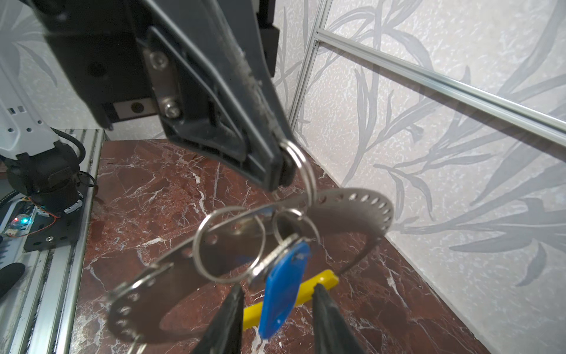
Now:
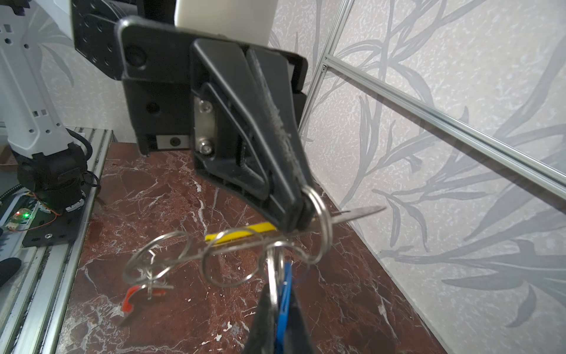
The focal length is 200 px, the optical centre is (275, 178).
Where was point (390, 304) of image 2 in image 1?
[398, 276]
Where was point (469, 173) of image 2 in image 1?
[473, 135]
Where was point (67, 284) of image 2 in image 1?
[73, 284]
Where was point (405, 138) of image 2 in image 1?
[404, 107]
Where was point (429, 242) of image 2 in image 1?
[434, 211]
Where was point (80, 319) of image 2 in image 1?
[90, 317]
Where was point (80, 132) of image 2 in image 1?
[71, 133]
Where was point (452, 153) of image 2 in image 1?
[454, 118]
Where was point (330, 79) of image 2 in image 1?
[323, 55]
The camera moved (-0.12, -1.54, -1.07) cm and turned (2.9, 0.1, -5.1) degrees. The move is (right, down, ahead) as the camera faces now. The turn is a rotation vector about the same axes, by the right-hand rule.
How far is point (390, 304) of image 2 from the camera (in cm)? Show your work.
Same point in image 1: (398, 276)
Lens distortion: small, but non-square pixels can throw off triangulation
Depth ≈ 50.7 cm
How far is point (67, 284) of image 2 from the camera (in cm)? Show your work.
Same point in image 1: (73, 284)
Lens distortion: small, but non-square pixels can throw off triangulation
Depth ≈ 34.3 cm
